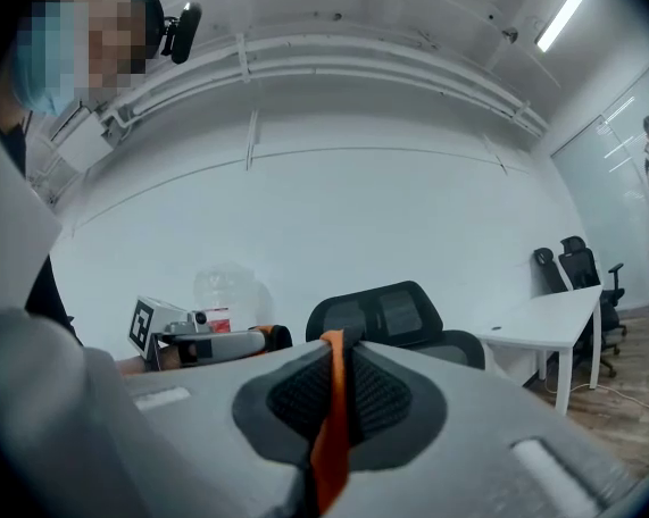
Query: The surface at (316, 300) is it farther from camera than the surface at (373, 120)?
Result: nope
Query: How much distance separates the camera from the surface at (205, 299)? Reply in plain English.
Result: About 622 millimeters from the camera.
Query: What's the length of the vector from the surface at (301, 164) to the surface at (205, 299)? Reply in plain English.
Result: Close to 978 millimeters.
